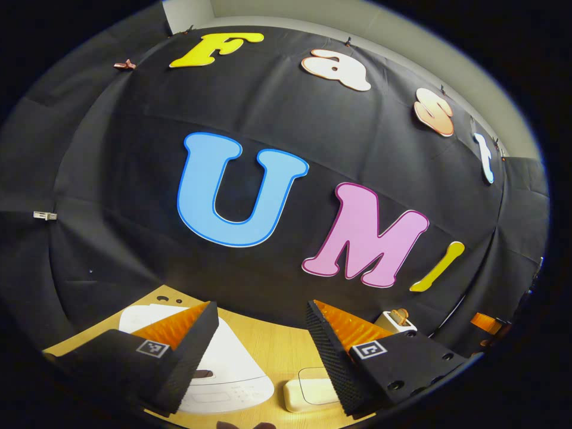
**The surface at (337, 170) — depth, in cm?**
48.2 cm

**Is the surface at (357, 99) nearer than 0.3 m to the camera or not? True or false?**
false

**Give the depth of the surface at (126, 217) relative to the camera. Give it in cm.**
47.4 cm

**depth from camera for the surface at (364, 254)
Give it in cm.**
53.3 cm

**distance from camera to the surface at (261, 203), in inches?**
19.2 in

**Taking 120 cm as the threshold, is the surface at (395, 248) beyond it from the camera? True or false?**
false

